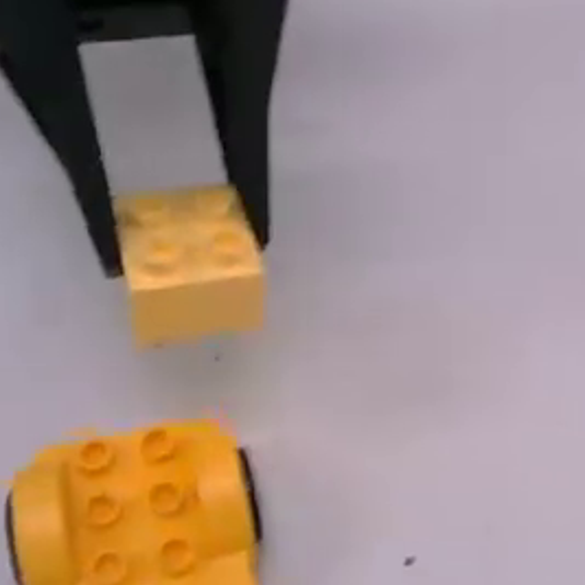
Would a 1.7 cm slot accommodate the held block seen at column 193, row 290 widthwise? No
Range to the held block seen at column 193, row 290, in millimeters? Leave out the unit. 197
